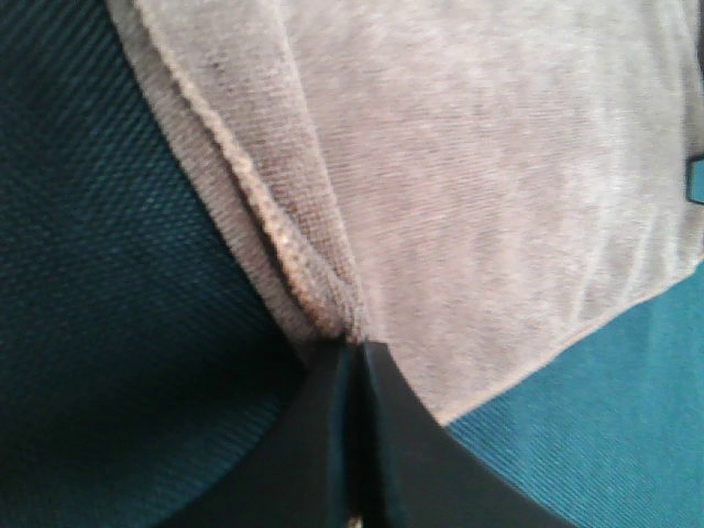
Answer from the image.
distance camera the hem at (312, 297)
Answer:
0.118m
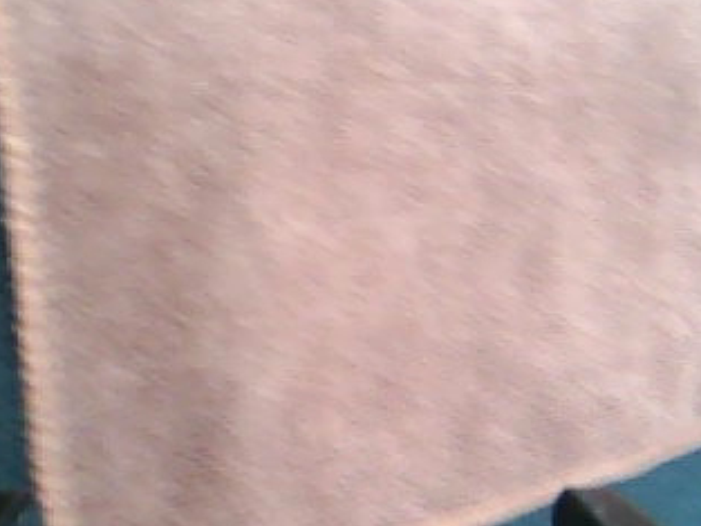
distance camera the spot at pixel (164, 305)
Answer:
0.170m
